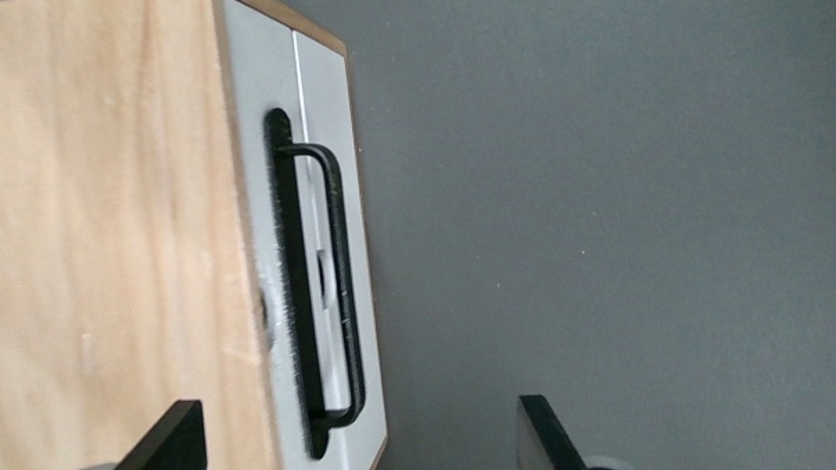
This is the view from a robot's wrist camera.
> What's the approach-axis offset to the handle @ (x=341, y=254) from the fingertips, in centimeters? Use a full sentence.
The handle @ (x=341, y=254) lies ahead of the gripper tips, along the gripper axis, by 14.1 cm.
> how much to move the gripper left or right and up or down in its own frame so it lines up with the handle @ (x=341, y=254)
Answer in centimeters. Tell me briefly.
Move 2.1 cm to the left and 3.6 cm up.
